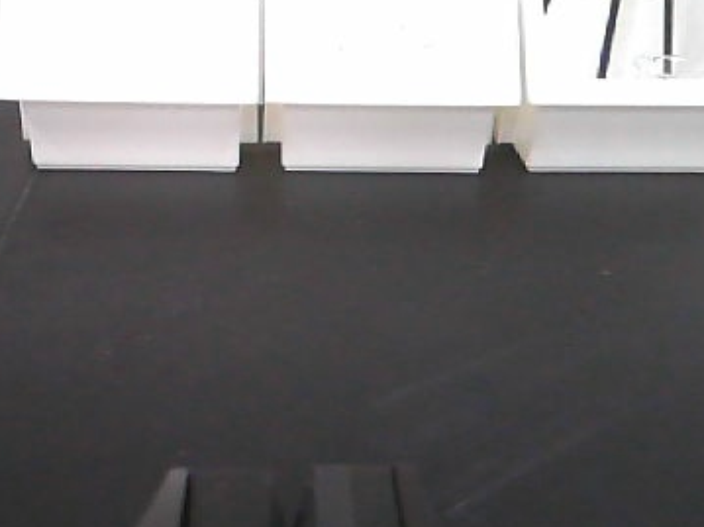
Q: Say the depth of the spot at pixel (287, 359).
A: Somewhere near 0.420 meters.
Q: What's the range from the camera to the spot at pixel (610, 386)?
A: Estimated at 0.417 meters.
Q: Quick one: depth of the spot at pixel (450, 330)?
A: It's about 0.449 meters away.
Q: The spot at pixel (508, 324) is how far from the camera?
A: About 0.458 meters from the camera.
